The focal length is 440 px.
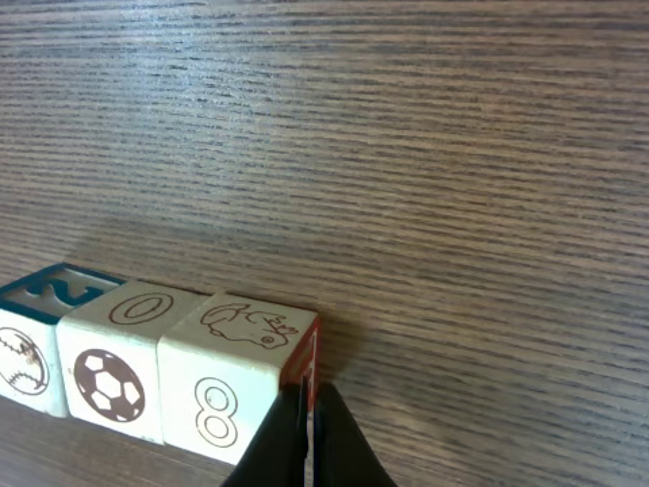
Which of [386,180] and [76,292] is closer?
[386,180]

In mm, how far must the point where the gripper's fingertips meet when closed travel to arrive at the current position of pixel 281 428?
25

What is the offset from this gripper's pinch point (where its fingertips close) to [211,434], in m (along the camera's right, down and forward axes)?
(-0.023, 0.009, 0.005)

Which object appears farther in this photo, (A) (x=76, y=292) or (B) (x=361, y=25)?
(A) (x=76, y=292)

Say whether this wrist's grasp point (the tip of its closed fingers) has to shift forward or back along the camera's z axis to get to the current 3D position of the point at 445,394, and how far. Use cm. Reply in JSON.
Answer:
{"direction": "forward", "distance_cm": 1.9}

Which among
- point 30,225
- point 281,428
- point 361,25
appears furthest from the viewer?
point 30,225

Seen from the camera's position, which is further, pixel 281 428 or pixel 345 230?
pixel 345 230

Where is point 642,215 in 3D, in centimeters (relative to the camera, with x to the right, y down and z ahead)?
(6.4, -0.6, 8.9)

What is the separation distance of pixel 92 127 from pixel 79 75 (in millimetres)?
14

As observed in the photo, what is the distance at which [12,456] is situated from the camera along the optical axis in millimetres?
183

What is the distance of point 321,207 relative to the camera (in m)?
0.108

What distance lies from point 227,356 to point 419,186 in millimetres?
57

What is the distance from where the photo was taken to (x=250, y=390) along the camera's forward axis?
9.3cm

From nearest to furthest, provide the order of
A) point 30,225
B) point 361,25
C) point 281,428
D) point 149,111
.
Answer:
point 281,428, point 361,25, point 149,111, point 30,225

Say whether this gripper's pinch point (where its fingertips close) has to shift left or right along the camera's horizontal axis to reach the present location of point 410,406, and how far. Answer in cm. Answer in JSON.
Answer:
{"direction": "right", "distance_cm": 2.6}

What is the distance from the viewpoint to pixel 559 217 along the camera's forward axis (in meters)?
0.094

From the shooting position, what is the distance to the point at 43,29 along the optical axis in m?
0.116

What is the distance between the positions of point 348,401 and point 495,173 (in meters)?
0.072

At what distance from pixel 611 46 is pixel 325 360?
9.5cm

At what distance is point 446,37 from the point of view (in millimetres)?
90

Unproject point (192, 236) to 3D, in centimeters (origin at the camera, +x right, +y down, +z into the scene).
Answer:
(-3.7, -0.2, 12.2)

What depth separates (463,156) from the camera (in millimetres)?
96

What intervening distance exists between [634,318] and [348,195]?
6.8cm

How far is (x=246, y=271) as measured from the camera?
0.120m

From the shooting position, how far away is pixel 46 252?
140 millimetres

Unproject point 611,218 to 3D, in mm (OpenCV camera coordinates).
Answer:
(59, -5, 91)
